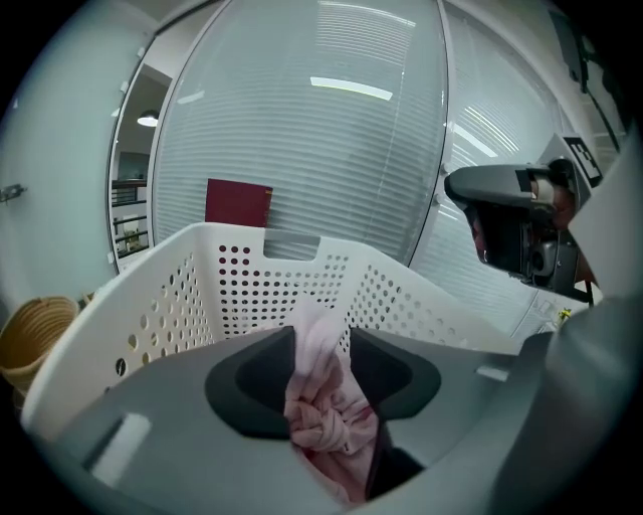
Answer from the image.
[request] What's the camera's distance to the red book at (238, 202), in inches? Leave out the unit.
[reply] 13.8
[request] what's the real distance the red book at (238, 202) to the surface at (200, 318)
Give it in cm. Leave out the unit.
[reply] 29.8
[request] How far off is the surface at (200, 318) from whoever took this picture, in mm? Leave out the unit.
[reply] 154
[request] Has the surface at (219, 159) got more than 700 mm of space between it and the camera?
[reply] no
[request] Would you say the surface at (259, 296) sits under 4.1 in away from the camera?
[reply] no
